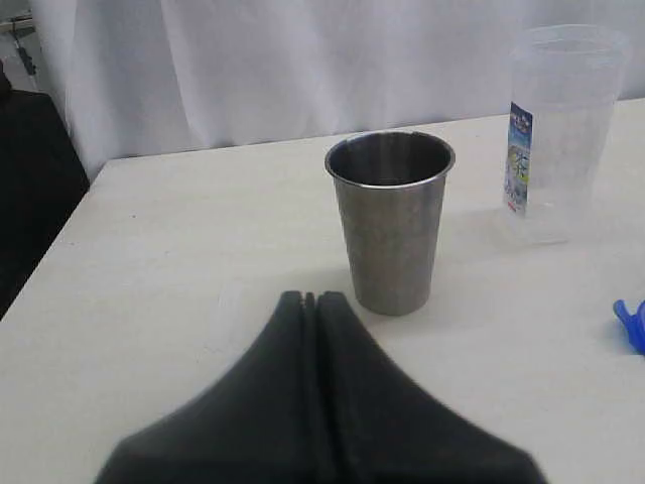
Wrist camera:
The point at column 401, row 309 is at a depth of 0.379 m.
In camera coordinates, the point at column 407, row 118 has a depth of 0.681 m.
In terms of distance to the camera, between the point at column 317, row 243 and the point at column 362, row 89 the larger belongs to the point at column 362, row 89.
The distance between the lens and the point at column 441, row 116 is 0.684 m.
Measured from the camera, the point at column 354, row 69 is 0.636 m away.
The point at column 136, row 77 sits 0.625 m from the camera.
